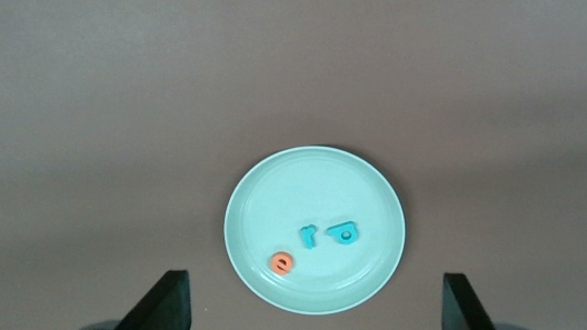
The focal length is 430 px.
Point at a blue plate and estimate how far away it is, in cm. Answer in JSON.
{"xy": [315, 221], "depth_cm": 49.0}
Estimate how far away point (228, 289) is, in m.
0.509
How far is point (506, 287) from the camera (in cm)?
50.9
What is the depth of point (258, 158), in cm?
48.0
